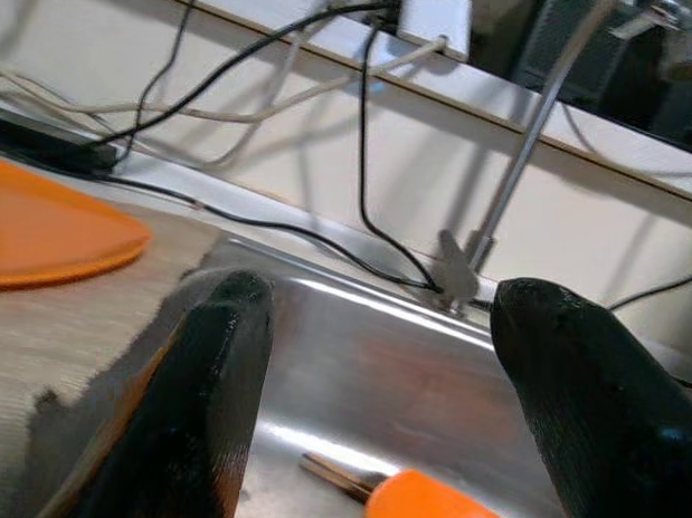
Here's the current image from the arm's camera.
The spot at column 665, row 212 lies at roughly 20 inches from the camera.
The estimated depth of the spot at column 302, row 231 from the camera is 20 inches.
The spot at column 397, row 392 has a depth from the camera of 18 inches.
